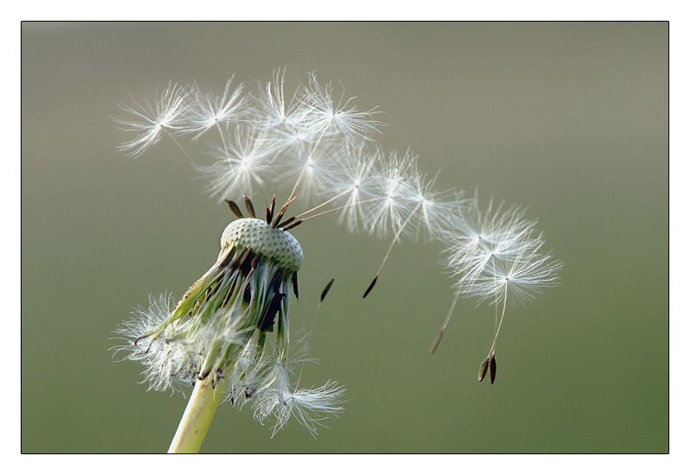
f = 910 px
Input: Estimate depth: the dandelion stem near 197,416.
Output: 10.7 cm
Input: I'd like to know the width of the dandelion stem near 197,416.
Output: 0.3 cm
